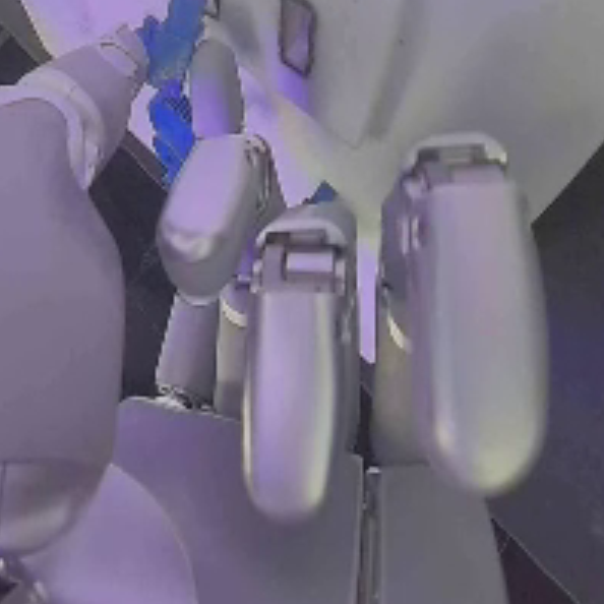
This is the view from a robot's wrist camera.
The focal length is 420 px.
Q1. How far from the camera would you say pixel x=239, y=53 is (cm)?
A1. 12.7

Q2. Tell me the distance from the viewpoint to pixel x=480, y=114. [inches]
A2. 3.9

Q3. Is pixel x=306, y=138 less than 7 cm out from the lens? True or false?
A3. False.

